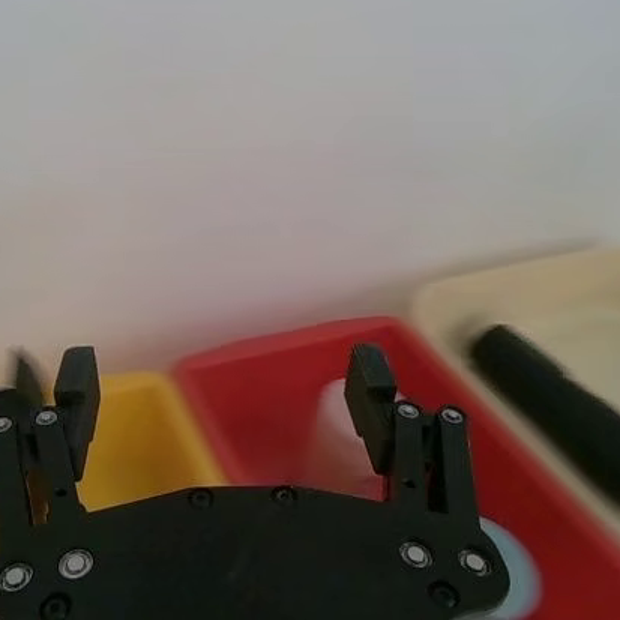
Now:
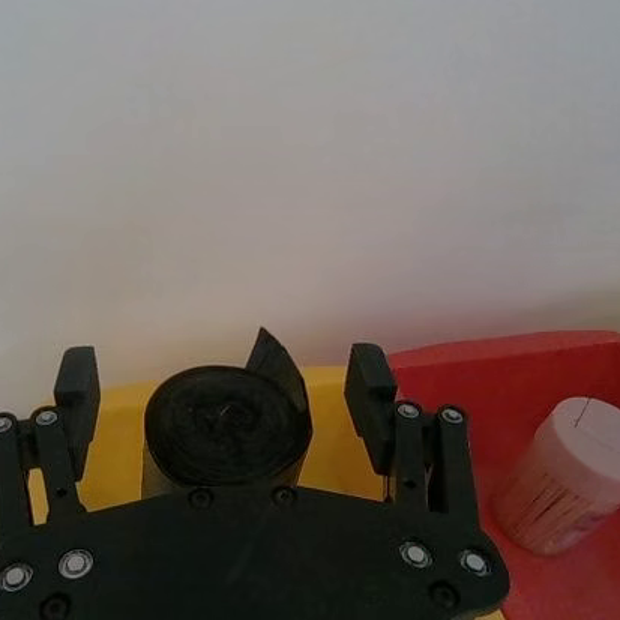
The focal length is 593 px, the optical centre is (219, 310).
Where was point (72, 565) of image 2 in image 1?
on the gripper
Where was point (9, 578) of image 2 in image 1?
on the gripper
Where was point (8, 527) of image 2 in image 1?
on the gripper
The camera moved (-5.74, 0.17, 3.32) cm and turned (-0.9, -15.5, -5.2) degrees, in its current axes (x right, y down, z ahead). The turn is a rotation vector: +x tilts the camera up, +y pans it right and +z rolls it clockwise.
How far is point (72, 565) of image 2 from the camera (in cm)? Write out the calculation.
Same point in image 1: it moves with the camera, so can't triangulate
Depth: about 10.8 cm
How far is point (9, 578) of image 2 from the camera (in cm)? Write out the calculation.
Same point in image 1: it moves with the camera, so can't triangulate
Depth: about 10.6 cm
